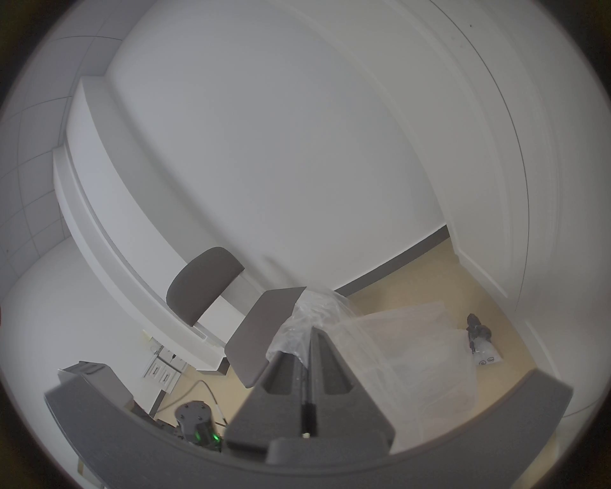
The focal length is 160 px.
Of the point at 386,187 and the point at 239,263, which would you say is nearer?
the point at 386,187

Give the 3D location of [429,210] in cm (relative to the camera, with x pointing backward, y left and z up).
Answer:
(-72.4, -64.2, 18.2)

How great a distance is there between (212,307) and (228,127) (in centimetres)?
96.7

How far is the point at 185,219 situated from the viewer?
81.8 cm

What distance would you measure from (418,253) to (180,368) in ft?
10.513

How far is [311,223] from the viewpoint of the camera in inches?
33.23

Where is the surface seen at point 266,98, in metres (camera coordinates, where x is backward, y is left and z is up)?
(-0.575, 0.176, 0.658)

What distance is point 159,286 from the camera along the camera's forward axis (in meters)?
0.862

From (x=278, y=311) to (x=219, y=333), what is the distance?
69.6cm

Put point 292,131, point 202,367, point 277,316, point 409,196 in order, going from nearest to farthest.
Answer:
point 277,316 < point 292,131 < point 409,196 < point 202,367

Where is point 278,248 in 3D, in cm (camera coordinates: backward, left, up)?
(-93.6, 15.2, -1.7)

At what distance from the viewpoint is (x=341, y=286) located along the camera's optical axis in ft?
3.323

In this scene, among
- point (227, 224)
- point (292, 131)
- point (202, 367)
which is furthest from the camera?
point (202, 367)

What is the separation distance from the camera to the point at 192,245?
30.97 inches

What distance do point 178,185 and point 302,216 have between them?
790 mm

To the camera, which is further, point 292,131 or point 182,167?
point 182,167

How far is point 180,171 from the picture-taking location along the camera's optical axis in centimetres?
77.2

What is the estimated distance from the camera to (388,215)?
769mm

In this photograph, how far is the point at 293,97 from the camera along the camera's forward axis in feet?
1.863

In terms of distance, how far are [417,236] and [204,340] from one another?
1.668 meters

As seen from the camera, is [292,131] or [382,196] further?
[382,196]

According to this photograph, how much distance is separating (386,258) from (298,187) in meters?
0.622

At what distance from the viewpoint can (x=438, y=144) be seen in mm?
312
